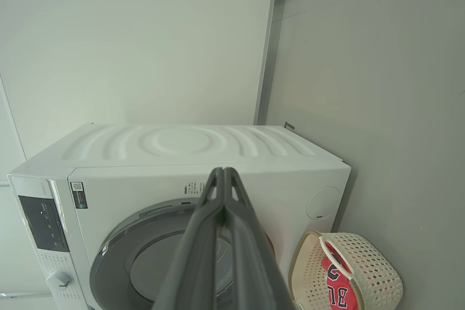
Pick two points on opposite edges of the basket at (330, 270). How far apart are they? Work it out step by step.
Physical span ≈ 25.5 cm
Endpoints: (289, 270), (395, 270)
Span in the image = 395 - 289 = 106 px
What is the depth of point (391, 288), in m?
0.43
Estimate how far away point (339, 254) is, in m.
0.46
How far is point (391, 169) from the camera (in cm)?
47.4
